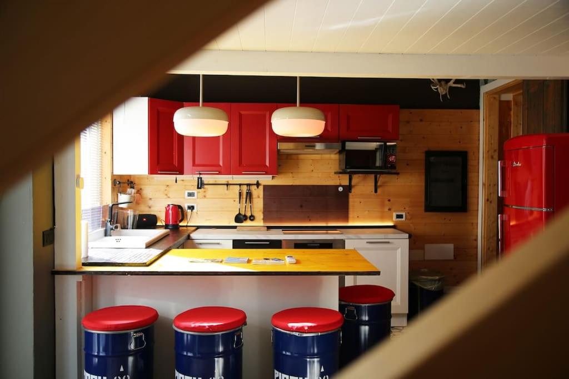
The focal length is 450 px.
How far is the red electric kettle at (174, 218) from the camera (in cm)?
473.8
